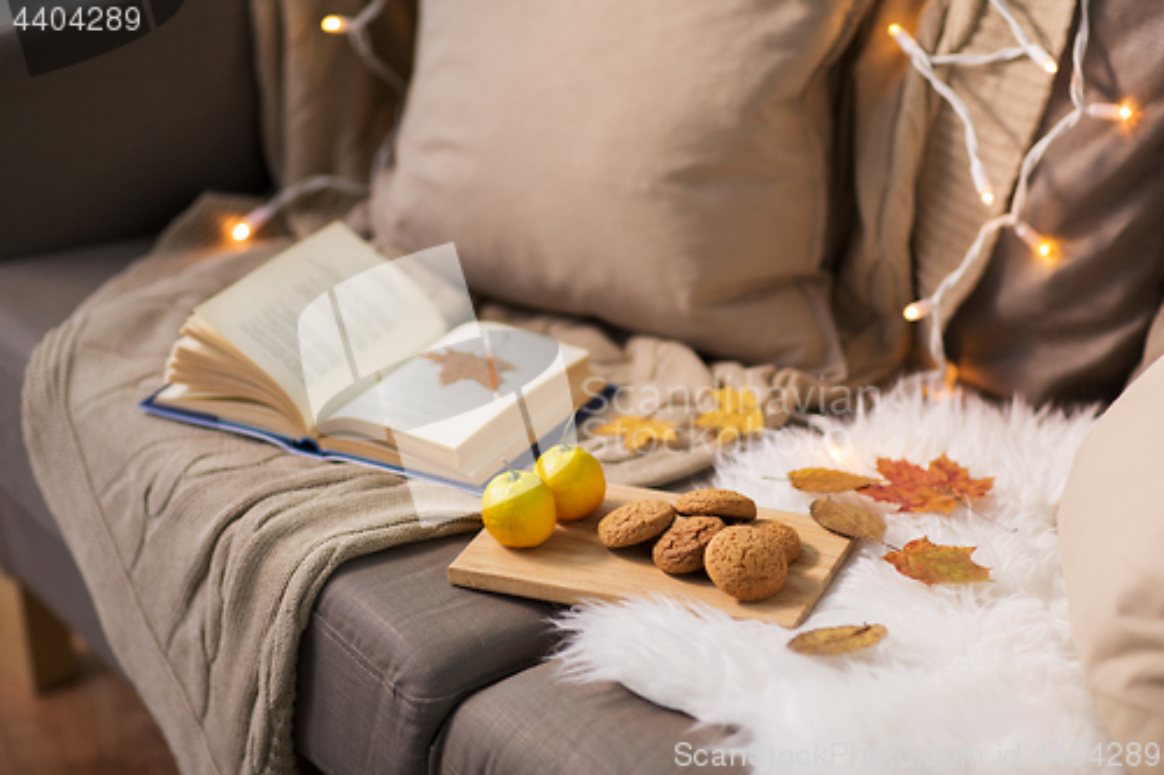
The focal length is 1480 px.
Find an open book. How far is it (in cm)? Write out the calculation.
Location: (371, 364)
Endpoints: (180, 336), (590, 396)
Span in the image = √((590 - 180)² + (396 - 336)²) = 414 px
Real span ≈ 30.7 cm
Distance = focal length · real span / span in the image = 1480 · 30.7 / 414 = 109.7 cm
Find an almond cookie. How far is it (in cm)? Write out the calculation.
Location: (746, 562)
Endpoints: (708, 548), (783, 578)
Span in the image = √((783 - 708)² + (578 - 548)²) = 81 px
Real span ≈ 4.8 cm
Distance = focal length · real span / span in the image = 1480 · 4.8 / 81 = 87.7 cm
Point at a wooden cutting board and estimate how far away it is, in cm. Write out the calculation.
Location: (636, 569)
Endpoints: (455, 564), (836, 569)
Span in the image = √((836 - 455)² + (569 - 564)²) = 381 px
Real span ≈ 24.1 cm
Distance = focal length · real span / span in the image = 1480 · 24.1 / 381 = 93.6 cm
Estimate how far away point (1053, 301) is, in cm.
112.9
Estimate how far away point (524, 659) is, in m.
0.93
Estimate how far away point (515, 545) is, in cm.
95.3
